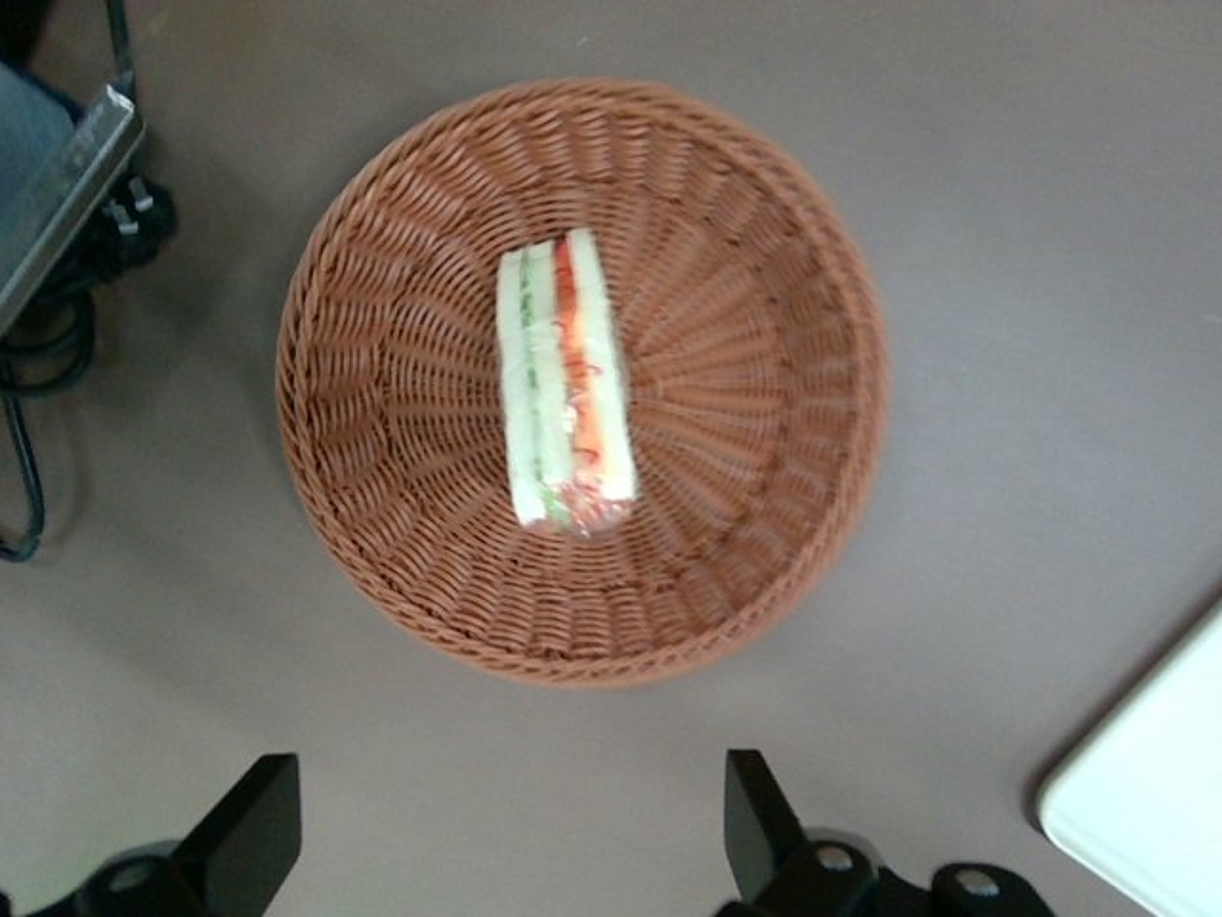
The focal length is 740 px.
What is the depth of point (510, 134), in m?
0.340
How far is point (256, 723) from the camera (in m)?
0.451
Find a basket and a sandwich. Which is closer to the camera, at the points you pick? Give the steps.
Basket: at (384, 554), depth ≈ 38.6 cm
Sandwich: at (564, 383), depth ≈ 31.2 cm
Comparison: 31.2 < 38.6
Closer to the camera: sandwich
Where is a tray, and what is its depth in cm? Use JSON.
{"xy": [1156, 791], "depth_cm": 46.4}
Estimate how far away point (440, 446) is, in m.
0.403
